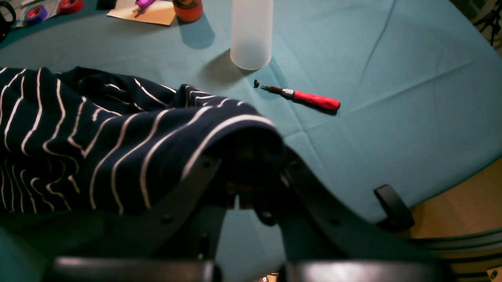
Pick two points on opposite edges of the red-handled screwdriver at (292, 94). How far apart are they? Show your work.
Physical span ≈ 14.3 cm
Endpoints: (261, 86), (339, 106)
Span in the image = √((339 - 261)² + (106 - 86)²) = 81 px
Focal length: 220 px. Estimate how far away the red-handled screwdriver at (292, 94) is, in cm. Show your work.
Depth = focal length × physical span / span in the image = 220 × 14.3 / 81 = 38.8 cm
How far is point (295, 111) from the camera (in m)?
0.383
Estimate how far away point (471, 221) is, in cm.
92.1
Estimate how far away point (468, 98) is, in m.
0.404
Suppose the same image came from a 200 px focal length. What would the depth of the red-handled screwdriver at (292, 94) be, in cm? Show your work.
Depth = focal length × physical span / span in the image = 200 × 14.3 / 81 = 35.3 cm
